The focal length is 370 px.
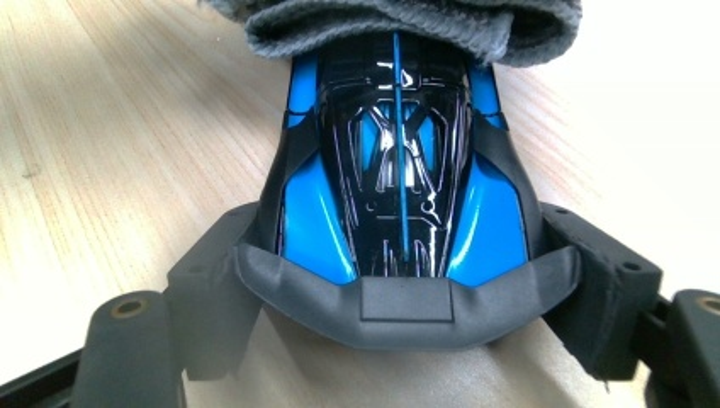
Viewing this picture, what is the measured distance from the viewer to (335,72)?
8.8 centimetres

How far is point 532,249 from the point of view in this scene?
0.230 ft

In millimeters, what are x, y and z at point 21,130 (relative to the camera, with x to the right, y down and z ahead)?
(-124, -27, 134)

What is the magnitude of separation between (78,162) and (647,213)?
0.187 meters

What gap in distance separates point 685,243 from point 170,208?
0.512 ft

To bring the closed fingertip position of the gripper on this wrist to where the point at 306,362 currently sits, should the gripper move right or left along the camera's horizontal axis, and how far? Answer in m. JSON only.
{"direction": "left", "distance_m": 0.022}

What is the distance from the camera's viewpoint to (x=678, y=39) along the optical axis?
6.02 inches

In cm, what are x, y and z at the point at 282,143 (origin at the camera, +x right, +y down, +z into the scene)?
(-1.7, -1.3, 8.3)

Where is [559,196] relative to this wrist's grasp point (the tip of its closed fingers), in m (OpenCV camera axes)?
(0.055, -0.009, 0.004)

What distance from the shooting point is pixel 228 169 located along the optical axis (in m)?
0.124

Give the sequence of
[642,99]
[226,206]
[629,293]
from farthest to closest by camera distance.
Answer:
[642,99], [226,206], [629,293]

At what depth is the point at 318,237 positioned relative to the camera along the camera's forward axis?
0.233 ft

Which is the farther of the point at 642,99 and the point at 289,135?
the point at 642,99

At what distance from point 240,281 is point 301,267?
0.048ft

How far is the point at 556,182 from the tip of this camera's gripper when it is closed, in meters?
0.057

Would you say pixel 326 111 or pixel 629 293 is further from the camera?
pixel 326 111

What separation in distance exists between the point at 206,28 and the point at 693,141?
19.5cm

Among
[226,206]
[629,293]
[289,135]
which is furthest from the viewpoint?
[226,206]

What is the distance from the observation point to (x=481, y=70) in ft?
0.318

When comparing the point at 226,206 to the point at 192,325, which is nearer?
the point at 192,325

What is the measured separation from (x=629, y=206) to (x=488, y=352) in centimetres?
6.6

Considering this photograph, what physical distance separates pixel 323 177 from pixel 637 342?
0.209ft

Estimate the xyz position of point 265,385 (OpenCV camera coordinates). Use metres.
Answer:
(-0.023, 0.045, 0.091)

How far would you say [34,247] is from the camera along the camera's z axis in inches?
4.35

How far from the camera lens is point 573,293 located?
0.232ft

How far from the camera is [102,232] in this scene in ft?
0.369

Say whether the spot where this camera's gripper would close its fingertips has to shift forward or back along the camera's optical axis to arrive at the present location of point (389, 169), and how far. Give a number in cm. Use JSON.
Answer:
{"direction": "back", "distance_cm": 3.6}
